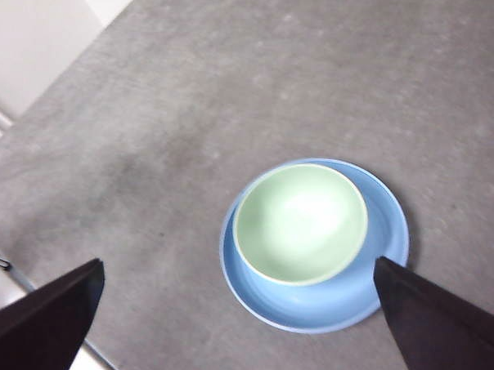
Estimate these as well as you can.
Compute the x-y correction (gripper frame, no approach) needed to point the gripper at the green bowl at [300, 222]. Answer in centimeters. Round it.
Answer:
Aligning the claw with the green bowl at [300, 222] in the gripper frame takes 7 centimeters to the right and 13 centimeters down.
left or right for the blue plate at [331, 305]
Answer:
Looks like right.
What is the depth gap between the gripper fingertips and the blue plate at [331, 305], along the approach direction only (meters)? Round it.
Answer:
Roughly 0.20 meters ahead of the tips.
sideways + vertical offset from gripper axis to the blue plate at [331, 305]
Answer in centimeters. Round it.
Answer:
It's 9 centimeters to the right and 18 centimeters down in the gripper's frame.
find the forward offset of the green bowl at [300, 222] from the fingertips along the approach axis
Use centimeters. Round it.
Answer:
About 28 centimeters, forward only.
